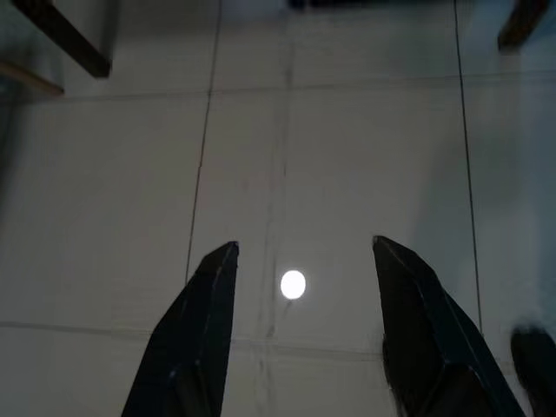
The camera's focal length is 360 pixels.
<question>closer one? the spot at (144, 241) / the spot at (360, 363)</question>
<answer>spot at (360, 363)</answer>
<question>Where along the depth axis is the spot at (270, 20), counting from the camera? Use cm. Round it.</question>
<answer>88</answer>
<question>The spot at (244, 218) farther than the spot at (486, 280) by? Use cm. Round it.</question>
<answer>11</answer>
